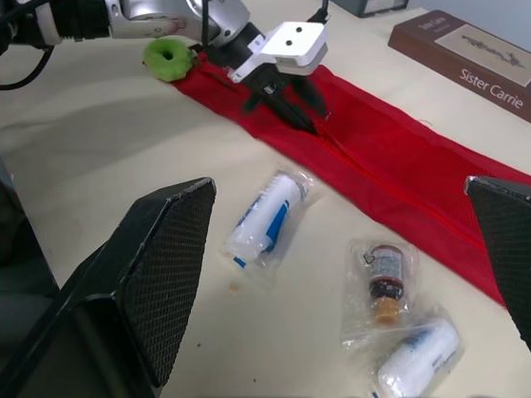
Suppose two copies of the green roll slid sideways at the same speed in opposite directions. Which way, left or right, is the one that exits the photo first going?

left

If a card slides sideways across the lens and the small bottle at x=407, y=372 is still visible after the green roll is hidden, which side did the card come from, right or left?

left

